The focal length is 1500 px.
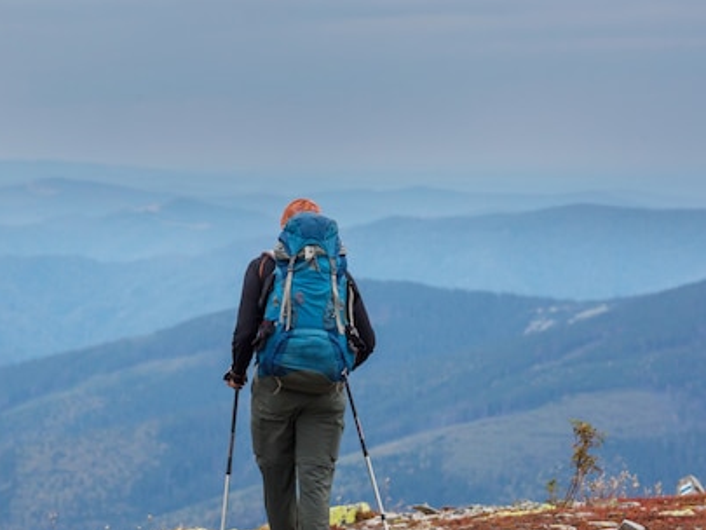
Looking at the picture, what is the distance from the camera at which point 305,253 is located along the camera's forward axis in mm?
15992

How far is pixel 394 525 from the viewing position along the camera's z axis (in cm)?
2349

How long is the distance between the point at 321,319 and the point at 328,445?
5.14ft

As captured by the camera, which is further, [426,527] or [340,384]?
[426,527]

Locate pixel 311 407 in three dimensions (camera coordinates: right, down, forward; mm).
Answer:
(-458, 1554, 16449)

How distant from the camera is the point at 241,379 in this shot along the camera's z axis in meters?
16.7

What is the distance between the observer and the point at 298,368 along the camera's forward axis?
15878 mm

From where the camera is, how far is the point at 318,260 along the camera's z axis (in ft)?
52.7

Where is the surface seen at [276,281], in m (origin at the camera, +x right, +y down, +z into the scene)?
(-0.82, 0.18, 16.03)

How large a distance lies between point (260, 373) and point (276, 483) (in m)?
1.43

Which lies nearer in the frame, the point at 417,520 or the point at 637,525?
the point at 637,525

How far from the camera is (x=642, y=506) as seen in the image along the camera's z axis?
2342 cm

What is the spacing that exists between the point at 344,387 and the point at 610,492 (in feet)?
36.9

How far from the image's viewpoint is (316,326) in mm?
15918

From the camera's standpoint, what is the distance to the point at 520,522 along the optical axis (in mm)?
22073

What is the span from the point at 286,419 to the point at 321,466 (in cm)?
65

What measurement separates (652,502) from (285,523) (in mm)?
8830

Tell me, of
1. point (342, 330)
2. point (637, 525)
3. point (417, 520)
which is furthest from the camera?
point (417, 520)

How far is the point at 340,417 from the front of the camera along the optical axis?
16649 mm

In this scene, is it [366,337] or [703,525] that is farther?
[703,525]

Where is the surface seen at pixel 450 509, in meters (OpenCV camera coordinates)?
(1.68, 4.23, 26.07)

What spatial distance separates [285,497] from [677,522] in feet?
21.9

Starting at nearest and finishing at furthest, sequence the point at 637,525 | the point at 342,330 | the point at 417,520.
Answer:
the point at 342,330 → the point at 637,525 → the point at 417,520
